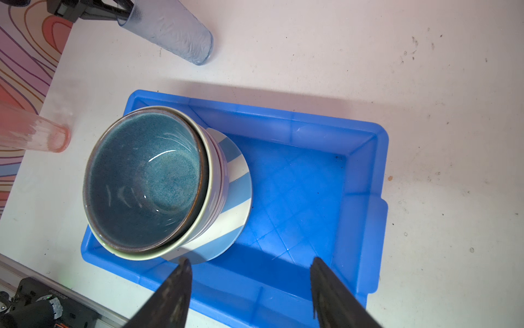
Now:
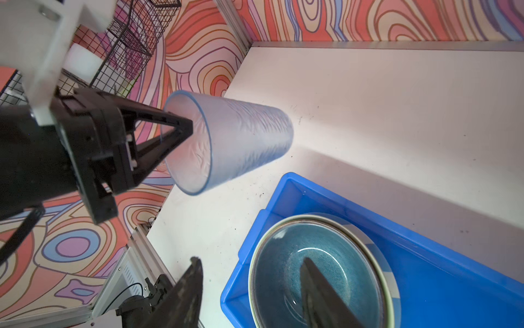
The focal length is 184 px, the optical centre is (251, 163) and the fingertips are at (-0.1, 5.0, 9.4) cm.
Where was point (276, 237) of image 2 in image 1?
[111, 142]
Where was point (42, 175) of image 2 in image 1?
out of view
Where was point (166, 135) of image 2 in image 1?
out of view
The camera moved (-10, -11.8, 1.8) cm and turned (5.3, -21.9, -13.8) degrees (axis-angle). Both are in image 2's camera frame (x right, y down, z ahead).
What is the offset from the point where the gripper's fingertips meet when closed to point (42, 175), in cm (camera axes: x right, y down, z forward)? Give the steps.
In image 1: out of view, so can't triangulate
Estimated depth ~ 10.6 cm
Right of the camera = (x - centre x) * depth / focal length = (42 - 251) * 10.6 / 184 = -12.0 cm
Down from the camera = (y - centre y) * depth / focal length = (175 - 163) * 10.6 / 184 = 0.7 cm
Offset = (right, down, depth) - fingertips = (-12.0, 0.7, 10.6) - (-0.1, 5.0, 9.4) = (-11.9, -4.3, 1.2) cm
Is that point where the fingertips would close? no
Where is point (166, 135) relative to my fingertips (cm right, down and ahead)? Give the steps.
In image 1: out of view, so can't triangulate
Estimated depth ~ 18.2 cm
Right of the camera ~ -8.4 cm
Down from the camera ~ -2.5 cm
Offset = (right, down, depth) - fingertips = (-8.4, -2.5, 18.2) - (-0.1, 5.0, 9.4) = (-8.3, -7.5, 8.8) cm
Is that point where the fingertips would close? no
